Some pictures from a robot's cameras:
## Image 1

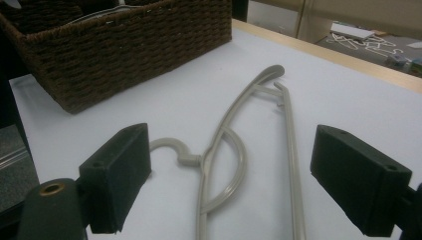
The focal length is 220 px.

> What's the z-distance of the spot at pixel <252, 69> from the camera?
about 41.6 centimetres
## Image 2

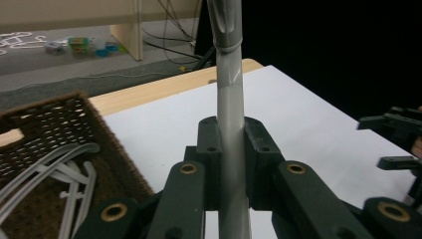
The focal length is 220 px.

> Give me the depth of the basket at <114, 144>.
about 27.0 centimetres
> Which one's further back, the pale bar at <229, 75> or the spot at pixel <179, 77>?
the spot at pixel <179, 77>
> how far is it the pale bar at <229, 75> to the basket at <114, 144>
about 21.2 centimetres
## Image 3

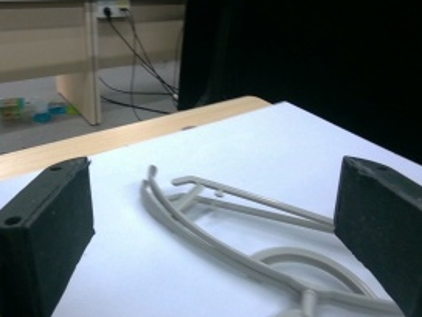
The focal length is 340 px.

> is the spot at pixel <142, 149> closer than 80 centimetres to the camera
yes
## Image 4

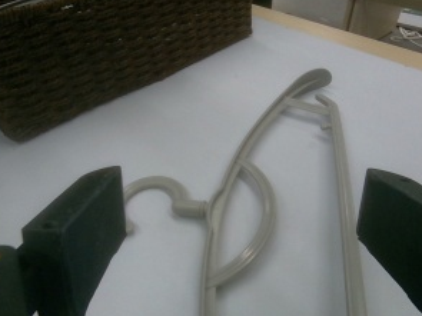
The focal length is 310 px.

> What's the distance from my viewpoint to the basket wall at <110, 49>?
about 35.0 centimetres
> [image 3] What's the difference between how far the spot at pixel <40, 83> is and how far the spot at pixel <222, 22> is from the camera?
about 73.6 centimetres
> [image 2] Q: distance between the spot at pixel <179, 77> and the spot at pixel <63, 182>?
about 40.9 centimetres
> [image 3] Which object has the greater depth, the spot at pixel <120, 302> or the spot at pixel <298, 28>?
the spot at pixel <298, 28>
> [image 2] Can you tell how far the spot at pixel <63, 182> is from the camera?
about 33.5 centimetres
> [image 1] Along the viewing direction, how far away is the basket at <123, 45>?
about 33.9 centimetres
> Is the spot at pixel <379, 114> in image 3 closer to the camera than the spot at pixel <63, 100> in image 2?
no
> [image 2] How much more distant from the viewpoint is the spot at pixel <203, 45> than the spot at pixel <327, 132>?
about 107.3 centimetres
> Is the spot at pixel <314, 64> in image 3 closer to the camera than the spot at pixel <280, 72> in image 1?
no
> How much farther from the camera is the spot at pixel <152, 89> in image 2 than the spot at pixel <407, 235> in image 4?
49.9 centimetres
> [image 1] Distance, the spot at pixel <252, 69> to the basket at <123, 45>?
about 23.1 centimetres
